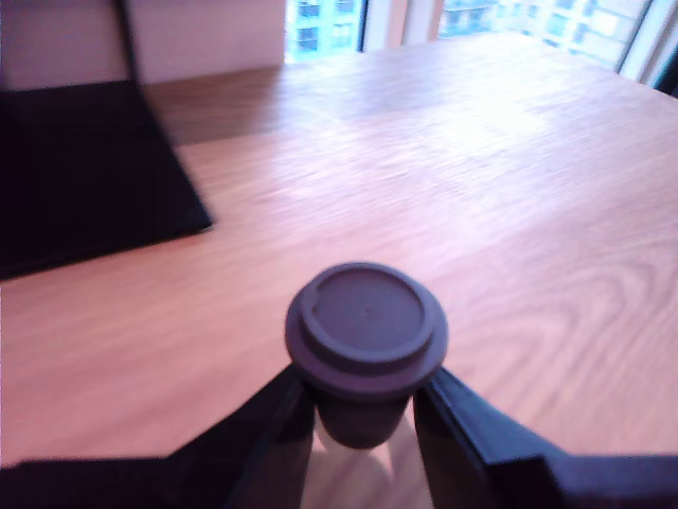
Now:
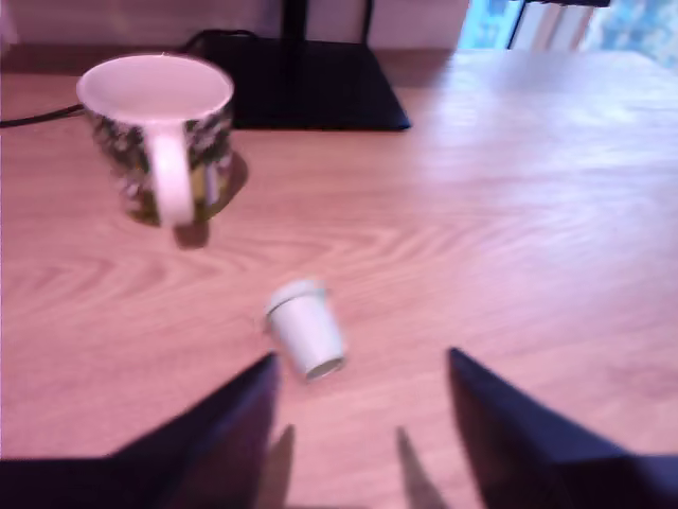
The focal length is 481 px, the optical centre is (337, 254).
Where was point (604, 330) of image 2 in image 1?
out of view
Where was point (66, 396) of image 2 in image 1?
out of view
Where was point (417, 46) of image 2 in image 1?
[228, 68]
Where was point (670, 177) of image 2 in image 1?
[628, 216]
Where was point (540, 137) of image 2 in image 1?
[431, 189]
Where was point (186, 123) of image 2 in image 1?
out of view
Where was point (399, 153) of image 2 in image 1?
[195, 288]
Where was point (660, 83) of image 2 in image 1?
[554, 67]
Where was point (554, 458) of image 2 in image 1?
on the gripper
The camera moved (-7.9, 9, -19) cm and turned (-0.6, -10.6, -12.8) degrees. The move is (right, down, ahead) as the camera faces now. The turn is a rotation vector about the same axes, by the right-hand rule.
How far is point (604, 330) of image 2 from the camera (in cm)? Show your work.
Match in image 1: out of view, so can't triangulate
Depth by eye ≈ 29.8 cm
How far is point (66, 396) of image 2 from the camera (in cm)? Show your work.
Match in image 1: out of view, so can't triangulate
Depth by eye ≈ 22.5 cm
